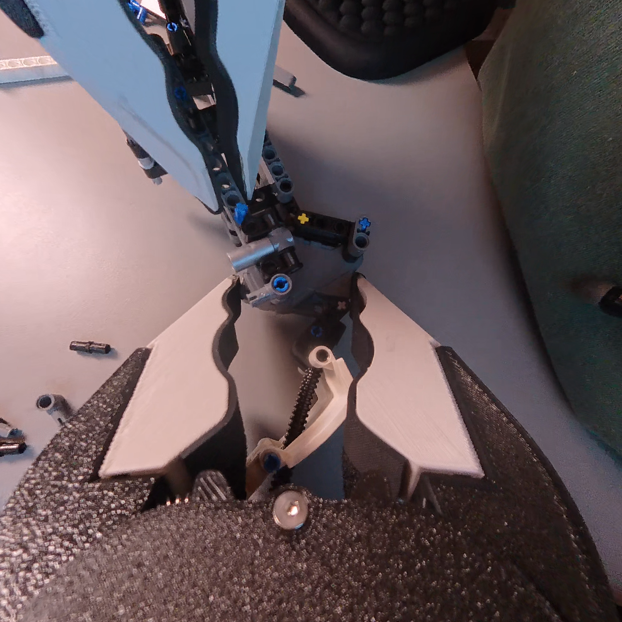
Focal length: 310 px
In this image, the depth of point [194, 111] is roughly 5 inches.
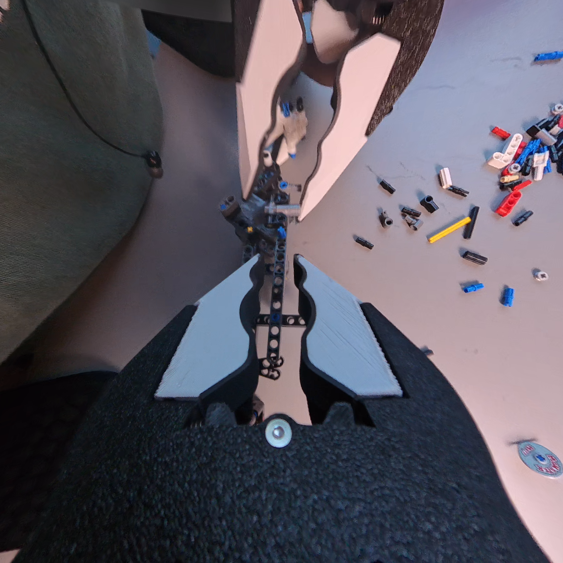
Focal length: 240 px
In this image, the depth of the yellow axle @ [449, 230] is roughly 8 inches.
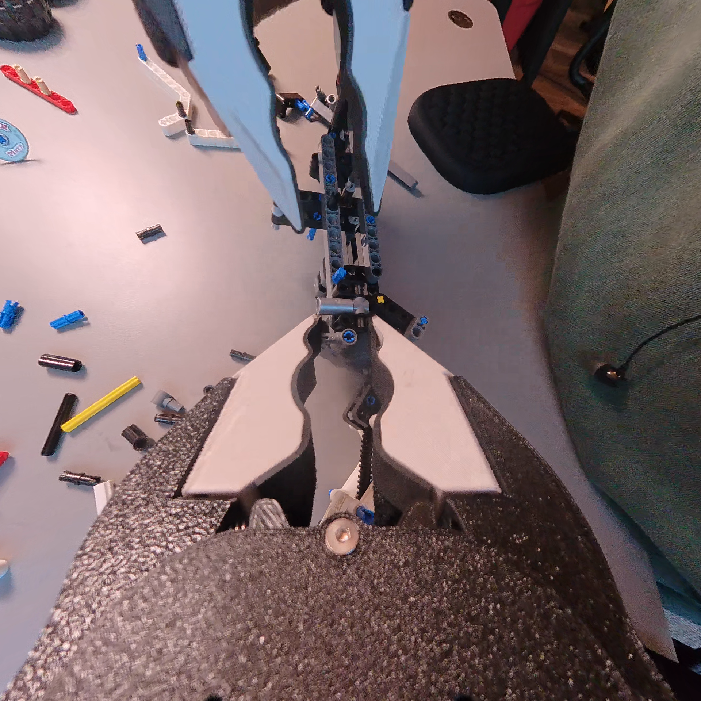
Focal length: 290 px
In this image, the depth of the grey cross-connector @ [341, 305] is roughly 5 inches.
